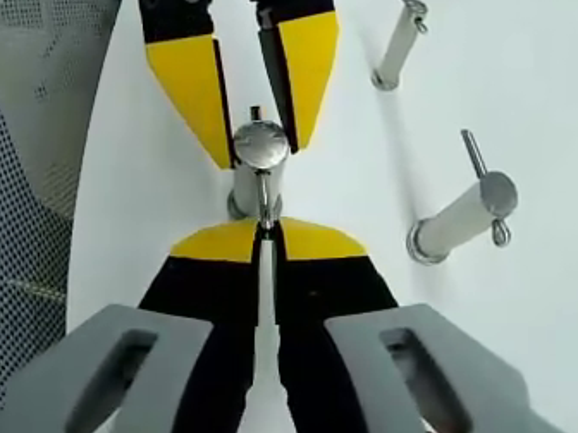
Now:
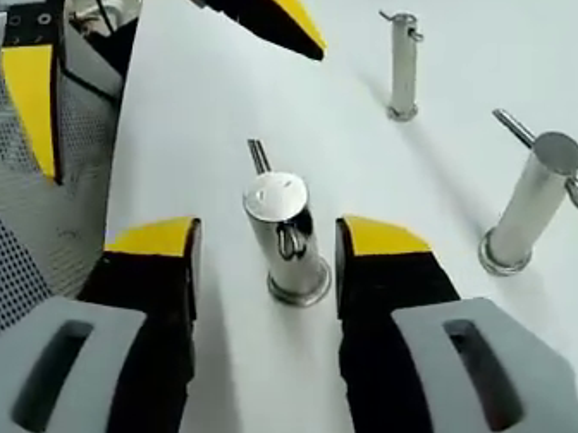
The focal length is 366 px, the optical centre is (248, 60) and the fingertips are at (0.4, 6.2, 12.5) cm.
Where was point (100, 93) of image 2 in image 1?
out of view
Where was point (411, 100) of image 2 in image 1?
[396, 73]
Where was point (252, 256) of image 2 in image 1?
[221, 173]
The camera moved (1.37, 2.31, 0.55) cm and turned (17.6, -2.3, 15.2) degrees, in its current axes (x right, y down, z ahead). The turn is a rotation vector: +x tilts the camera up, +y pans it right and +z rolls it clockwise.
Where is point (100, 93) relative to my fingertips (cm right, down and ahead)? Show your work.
In image 1: out of view, so can't triangulate
Depth ≈ 28.5 cm
Right of the camera ≈ -12.3 cm
Down from the camera ≈ 2.8 cm
Offset = (right, down, depth) - fingertips = (-12.3, 2.8, 28.5) - (0.4, 6.2, 12.5) = (-12.7, -3.4, 16.0) cm
Between the fingers? no
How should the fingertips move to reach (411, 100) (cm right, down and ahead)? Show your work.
In image 1: (396, 73)
Lens distortion: too large to triangulate
Depth ≈ 19.3 cm
Right of the camera ≈ 9.3 cm
Down from the camera ≈ 2.3 cm
Offset = (right, down, depth) - fingertips = (9.3, 2.3, 19.3) - (0.4, 6.2, 12.5) = (8.9, -3.9, 6.8) cm
Between the fingers? no
